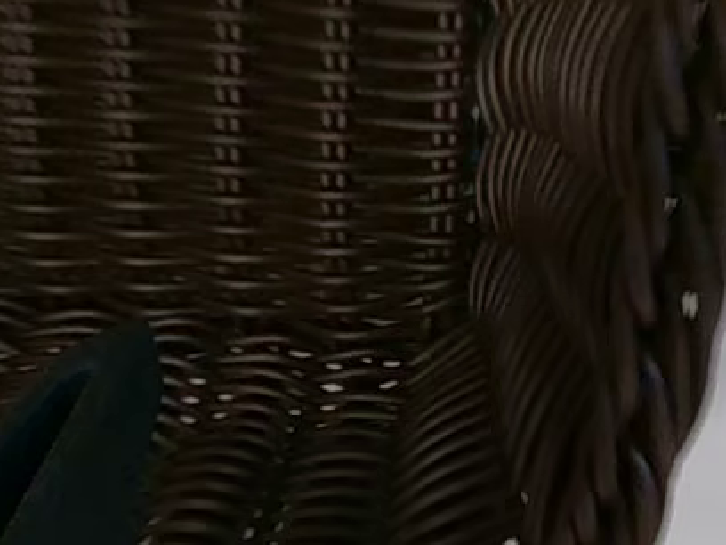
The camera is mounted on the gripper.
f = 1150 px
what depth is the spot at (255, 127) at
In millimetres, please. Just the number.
248
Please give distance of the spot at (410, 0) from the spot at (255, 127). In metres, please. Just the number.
0.041
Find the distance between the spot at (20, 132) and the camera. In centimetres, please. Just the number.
25.3
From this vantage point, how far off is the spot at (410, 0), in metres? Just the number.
0.238
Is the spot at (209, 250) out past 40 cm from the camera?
No
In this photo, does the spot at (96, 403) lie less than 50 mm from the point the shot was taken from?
No
